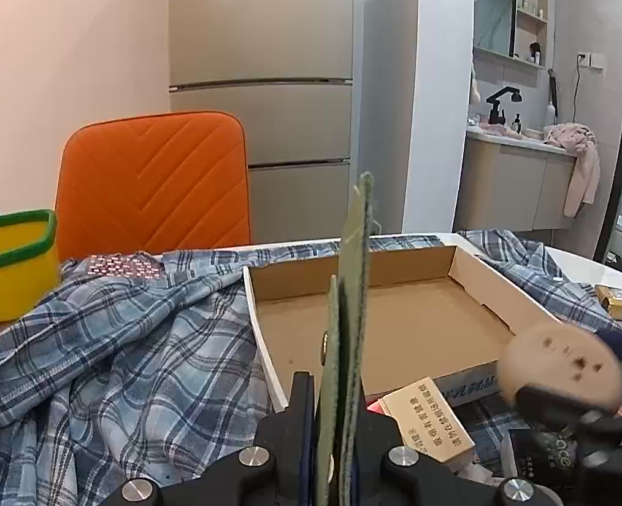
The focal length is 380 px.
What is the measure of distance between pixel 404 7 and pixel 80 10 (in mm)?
1253

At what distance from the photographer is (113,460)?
0.188 metres

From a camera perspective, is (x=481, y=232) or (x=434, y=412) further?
(x=481, y=232)

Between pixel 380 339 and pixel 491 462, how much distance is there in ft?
0.483

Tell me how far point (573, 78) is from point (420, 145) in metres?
1.285

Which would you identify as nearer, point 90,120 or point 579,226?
point 90,120

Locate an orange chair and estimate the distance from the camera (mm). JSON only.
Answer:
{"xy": [154, 183], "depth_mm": 546}

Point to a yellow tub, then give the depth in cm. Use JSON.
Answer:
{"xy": [1, 269], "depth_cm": 28.0}

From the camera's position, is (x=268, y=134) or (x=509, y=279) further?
(x=268, y=134)

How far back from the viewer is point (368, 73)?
4.787 ft

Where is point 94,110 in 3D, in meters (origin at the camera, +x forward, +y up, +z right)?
(1.267, 0.593, -0.869)

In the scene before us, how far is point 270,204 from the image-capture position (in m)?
1.116

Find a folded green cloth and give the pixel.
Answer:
(348,355)

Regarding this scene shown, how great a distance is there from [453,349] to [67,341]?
0.322 meters

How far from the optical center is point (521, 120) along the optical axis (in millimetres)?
1772

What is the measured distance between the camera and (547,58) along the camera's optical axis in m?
1.639

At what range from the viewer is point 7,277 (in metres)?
0.287

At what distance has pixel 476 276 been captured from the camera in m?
0.376

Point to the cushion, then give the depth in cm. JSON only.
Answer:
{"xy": [559, 367], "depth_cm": 16.7}

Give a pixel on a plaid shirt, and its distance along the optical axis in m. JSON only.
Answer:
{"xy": [78, 367], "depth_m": 0.229}

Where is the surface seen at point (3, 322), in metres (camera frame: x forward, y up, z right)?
(0.304, -0.066, -0.335)

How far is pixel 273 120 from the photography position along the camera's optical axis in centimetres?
101.7
